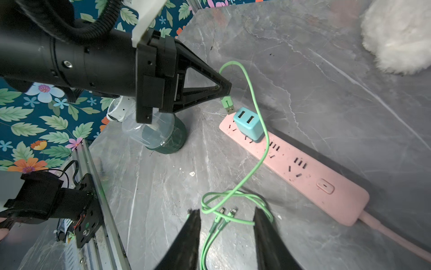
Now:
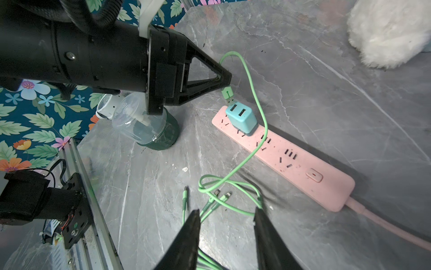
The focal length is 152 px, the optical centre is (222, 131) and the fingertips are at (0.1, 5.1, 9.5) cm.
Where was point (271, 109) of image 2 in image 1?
[280, 114]
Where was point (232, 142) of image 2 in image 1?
[239, 148]
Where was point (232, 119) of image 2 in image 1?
[240, 126]
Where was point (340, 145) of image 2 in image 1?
[352, 154]
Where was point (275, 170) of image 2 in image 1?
[284, 179]
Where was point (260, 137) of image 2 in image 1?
[268, 145]
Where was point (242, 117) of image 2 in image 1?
[251, 125]
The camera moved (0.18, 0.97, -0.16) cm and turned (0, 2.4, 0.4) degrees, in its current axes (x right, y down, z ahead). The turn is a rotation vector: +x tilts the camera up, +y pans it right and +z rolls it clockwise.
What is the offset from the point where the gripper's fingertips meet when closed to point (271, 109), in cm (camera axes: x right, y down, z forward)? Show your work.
Same point in image 1: (280, 114)
Lens distortion: small
With the camera's turn undone = (280, 114) rotated by (0, -2.4, -0.4) degrees = (273, 114)
Parallax in y = 114 − 109 = 5 px, too small to triangulate
Estimated depth ≈ 28.8 cm
Right of the camera ≈ 9.4 cm
Down from the camera ≈ -3.9 cm
From the fingertips = (right, down, depth) − fingertips = (9.4, -3.9, 28.8) − (0.1, 5.1, 9.5) = (9.3, -9.0, 19.3) cm
Is that point where the fingertips would close? no
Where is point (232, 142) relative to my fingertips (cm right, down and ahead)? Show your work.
Same point in image 1: (239, 148)
Lens distortion: small
With the camera's turn undone = (239, 148) rotated by (0, -2.4, -0.4) degrees = (233, 148)
Parallax in y = 148 − 142 = 6 px, too small to triangulate
Estimated depth ≈ 29.1 cm
Right of the camera = (x − centre x) × depth / focal length = (232 − 222) × 29.1 / 152 = 1.9 cm
Down from the camera = (y − centre y) × depth / focal length = (142 − 131) × 29.1 / 152 = 2.1 cm
From the fingertips = (right, down, depth) − fingertips = (1.9, 2.1, 29.1) − (0.1, 5.1, 9.5) = (1.8, -3.0, 19.6) cm
Is that point where the fingertips would close? no
